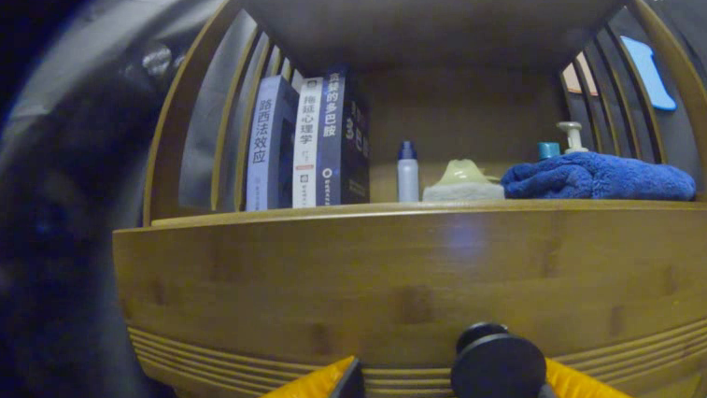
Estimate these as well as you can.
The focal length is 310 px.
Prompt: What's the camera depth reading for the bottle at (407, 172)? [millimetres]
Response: 433mm

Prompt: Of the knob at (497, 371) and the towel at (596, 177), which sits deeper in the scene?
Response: The towel

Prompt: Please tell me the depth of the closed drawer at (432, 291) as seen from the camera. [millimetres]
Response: 149mm

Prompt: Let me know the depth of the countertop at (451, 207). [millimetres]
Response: 155mm

